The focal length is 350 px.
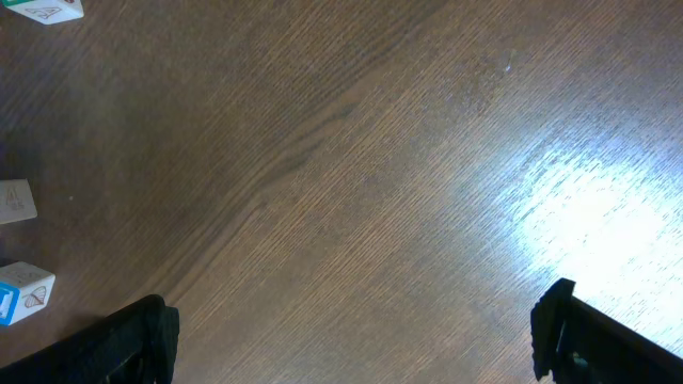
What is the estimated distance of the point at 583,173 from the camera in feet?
0.857

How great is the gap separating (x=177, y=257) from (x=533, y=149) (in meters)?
0.285

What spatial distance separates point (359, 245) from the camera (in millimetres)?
268

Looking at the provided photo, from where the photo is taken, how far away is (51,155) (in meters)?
0.262

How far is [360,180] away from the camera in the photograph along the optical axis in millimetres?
263

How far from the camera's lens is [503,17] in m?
0.249

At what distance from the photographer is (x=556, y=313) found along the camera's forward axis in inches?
3.27

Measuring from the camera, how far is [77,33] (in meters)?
0.252

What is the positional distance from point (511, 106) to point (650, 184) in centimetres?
12.4

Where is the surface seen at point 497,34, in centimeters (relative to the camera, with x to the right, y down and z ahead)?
(11.6, -11.4, 25.0)

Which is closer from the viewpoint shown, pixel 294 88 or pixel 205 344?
pixel 294 88

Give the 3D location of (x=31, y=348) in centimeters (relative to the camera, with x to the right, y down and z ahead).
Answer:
(-25.0, 12.8, 28.0)

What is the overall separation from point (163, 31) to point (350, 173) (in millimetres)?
172

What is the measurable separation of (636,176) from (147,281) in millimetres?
387

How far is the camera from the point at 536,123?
10.12 inches

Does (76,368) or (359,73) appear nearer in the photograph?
(76,368)

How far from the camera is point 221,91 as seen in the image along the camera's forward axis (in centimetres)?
25.6

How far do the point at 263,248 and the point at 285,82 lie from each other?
12.6cm

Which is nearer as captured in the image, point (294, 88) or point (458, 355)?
point (294, 88)

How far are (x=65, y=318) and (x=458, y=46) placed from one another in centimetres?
37.2

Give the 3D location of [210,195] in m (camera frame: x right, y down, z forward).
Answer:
(-0.098, 0.003, 0.265)
